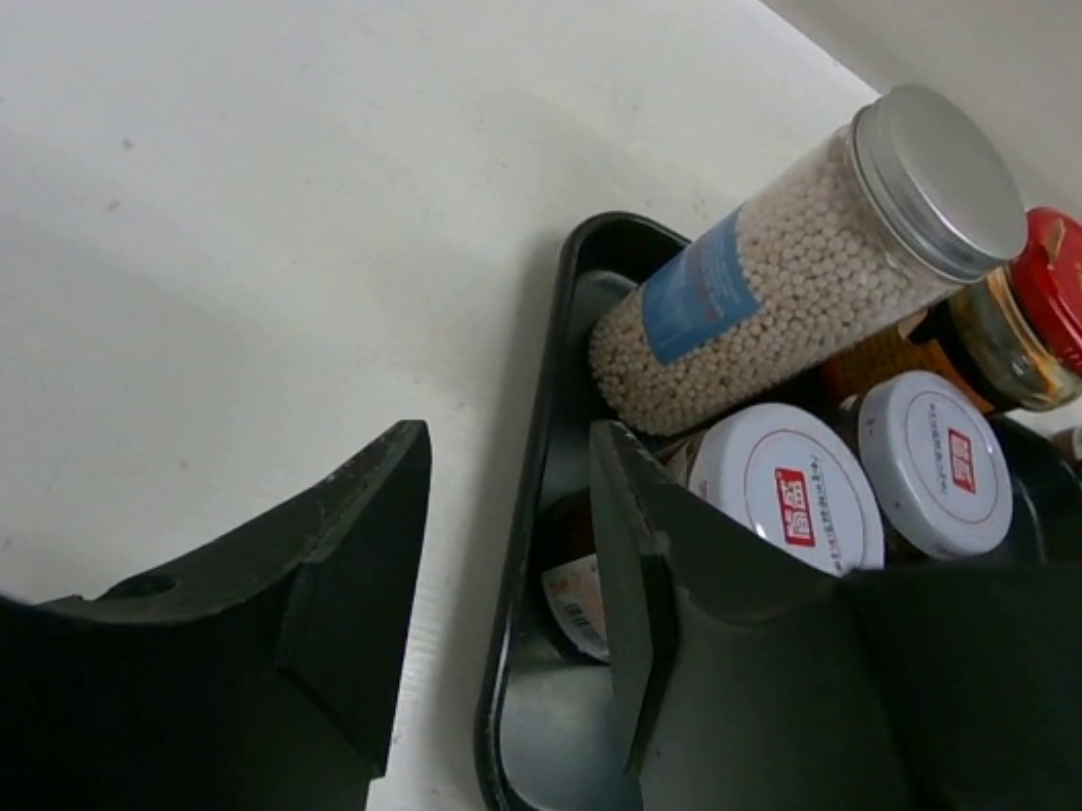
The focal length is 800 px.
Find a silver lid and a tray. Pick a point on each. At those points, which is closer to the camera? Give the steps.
Silver lid: pixel (937, 177), depth ≈ 21.0 cm
Tray: pixel (550, 754), depth ≈ 25.0 cm
Compare the depths: 21.0 < 25.0
Closer to the camera: silver lid
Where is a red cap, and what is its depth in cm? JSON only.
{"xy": [1076, 300], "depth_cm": 25.6}
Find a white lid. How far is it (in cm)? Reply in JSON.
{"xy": [773, 467], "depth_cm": 21.2}
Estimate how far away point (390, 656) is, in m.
0.12
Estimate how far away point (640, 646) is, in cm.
8.0
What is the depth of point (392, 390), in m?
0.27
